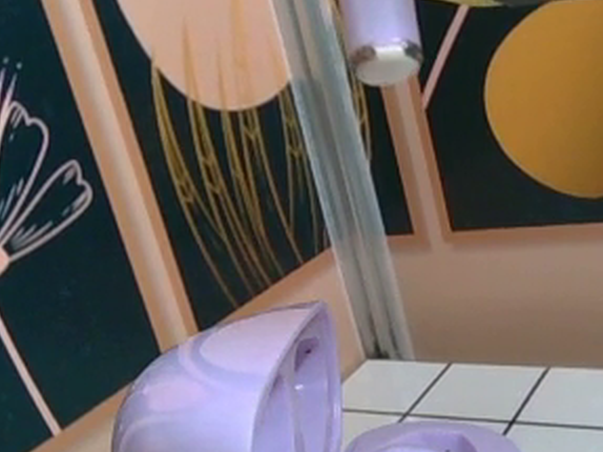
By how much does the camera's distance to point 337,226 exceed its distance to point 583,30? 7.0 in farther.
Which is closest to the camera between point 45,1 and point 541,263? Looks like point 45,1.
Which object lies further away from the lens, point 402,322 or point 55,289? That would be point 402,322.
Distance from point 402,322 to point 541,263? Straight line: 7.0 in.
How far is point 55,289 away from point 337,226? The distance is about 13.2 in.
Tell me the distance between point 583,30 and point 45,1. It comes to 16.6 in.
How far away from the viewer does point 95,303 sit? It's 24.9 in away.
